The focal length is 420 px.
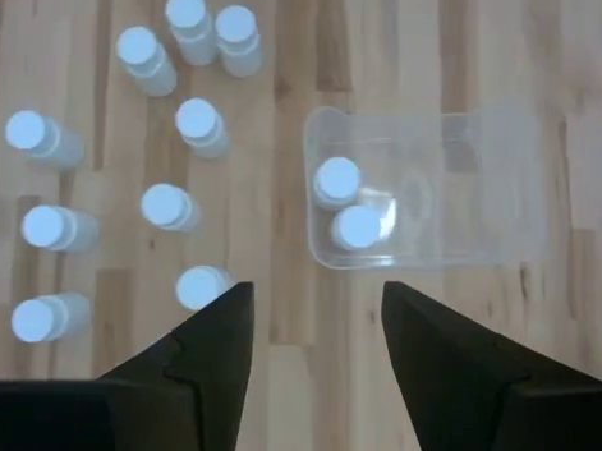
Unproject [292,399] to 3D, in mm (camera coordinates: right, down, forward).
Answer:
(-9, 170, 406)

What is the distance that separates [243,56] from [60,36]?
21.0 cm

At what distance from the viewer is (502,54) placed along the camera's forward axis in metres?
0.45

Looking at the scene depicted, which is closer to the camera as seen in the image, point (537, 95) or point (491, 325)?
point (491, 325)

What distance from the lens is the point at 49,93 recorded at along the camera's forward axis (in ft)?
1.39

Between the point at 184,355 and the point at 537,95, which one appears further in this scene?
the point at 537,95

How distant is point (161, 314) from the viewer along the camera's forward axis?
1.338ft

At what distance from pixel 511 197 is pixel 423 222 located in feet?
0.31

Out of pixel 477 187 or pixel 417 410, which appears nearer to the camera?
pixel 417 410

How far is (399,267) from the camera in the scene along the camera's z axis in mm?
425

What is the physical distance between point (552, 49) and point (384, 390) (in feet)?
1.31

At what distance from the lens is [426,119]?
1.450 feet

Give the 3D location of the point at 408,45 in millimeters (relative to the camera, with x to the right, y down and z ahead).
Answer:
(113, -192, 450)

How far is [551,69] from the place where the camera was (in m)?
0.45

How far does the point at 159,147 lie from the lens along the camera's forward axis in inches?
16.73

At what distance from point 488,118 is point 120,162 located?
0.39 meters

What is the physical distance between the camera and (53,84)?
0.43 metres

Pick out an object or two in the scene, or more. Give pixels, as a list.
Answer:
- clear rectangular plastic basket [483, 185]
